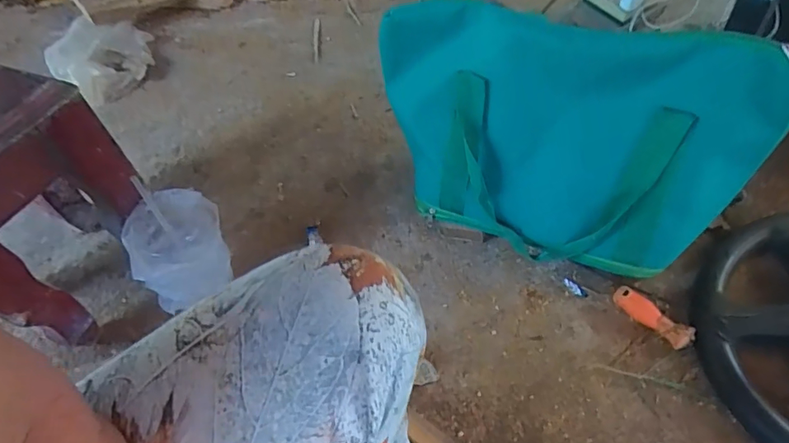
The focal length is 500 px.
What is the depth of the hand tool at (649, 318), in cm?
65.6
